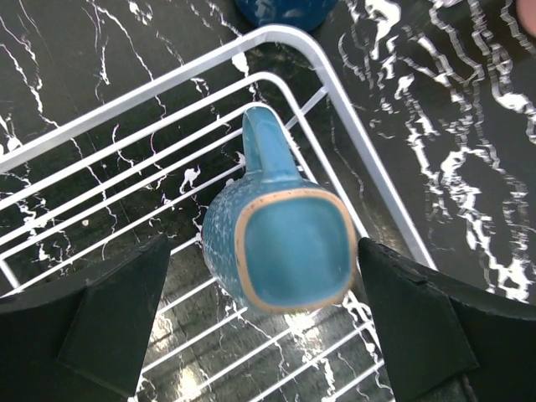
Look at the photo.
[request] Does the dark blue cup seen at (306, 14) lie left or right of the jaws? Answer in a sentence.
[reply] Aligning the TCP with the dark blue cup seen at (306, 14) requires a shift to the right.
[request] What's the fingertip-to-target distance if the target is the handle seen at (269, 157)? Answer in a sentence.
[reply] Measured at the fingertips, my distance to the handle seen at (269, 157) is 4.2 cm.
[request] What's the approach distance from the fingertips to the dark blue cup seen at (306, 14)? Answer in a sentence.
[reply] The forward distance from the fingertips along the approach axis to the dark blue cup seen at (306, 14) is 16.6 cm.
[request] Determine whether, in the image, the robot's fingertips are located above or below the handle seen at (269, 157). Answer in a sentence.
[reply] The robot's fingertips appear below the handle seen at (269, 157) in the image.
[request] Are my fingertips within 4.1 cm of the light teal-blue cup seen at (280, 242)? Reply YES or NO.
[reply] YES
